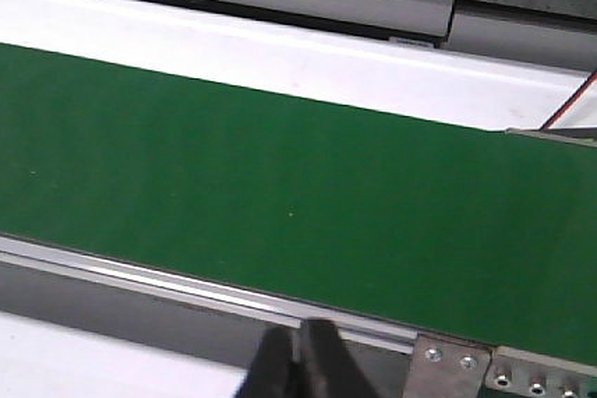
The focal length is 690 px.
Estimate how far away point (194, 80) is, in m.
0.432
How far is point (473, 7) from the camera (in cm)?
56.2
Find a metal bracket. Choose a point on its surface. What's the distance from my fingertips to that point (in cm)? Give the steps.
Where the fingertips would meet: pixel (310, 377), depth ≈ 11.7 cm
Metal bracket: pixel (447, 369), depth ≈ 31.6 cm
Ahead = object depth - fingertip depth = 31.6 - 11.7 = 19.9 cm
Right of the fingertips ≈ 6.8 cm
Down from the fingertips ≈ 5.1 cm
Distance = √(ahead² + right² + down²) = √(19.9² + 6.8² + 5.1²) = 21.6 cm
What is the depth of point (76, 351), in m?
0.373
